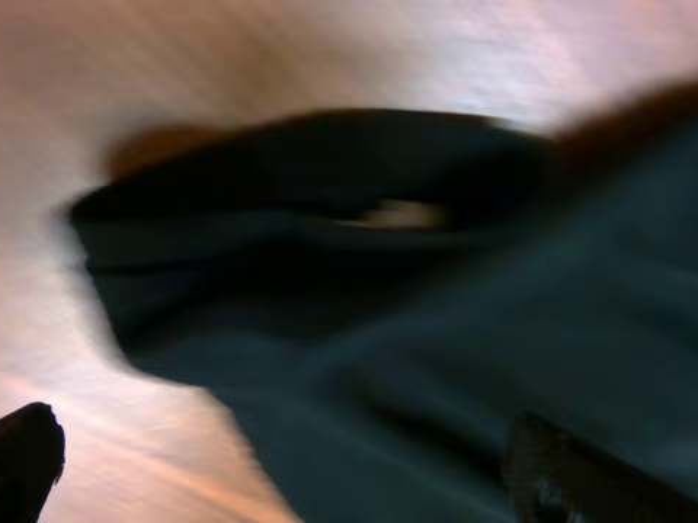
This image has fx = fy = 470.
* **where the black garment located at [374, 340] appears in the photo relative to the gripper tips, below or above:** above
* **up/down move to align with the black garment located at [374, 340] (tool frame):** down by 28 mm
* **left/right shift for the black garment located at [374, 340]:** right by 34 mm
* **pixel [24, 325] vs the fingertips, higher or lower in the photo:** higher
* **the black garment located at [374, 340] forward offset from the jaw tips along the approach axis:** 70 mm
